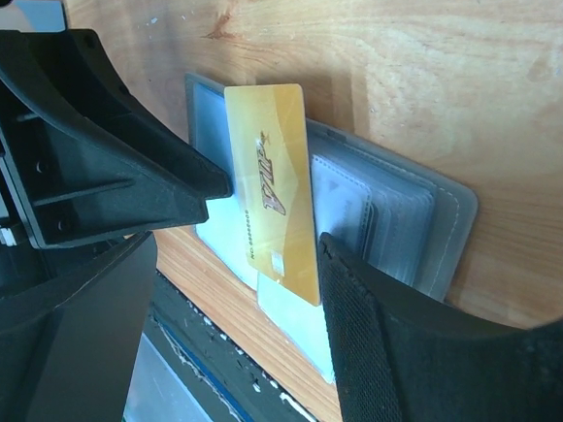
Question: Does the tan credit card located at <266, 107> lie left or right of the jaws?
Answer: Right.

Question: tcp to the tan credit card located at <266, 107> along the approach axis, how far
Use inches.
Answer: About 1.7 inches.

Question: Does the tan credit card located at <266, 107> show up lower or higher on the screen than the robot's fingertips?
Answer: Higher.

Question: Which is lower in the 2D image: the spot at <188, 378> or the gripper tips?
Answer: The spot at <188, 378>.

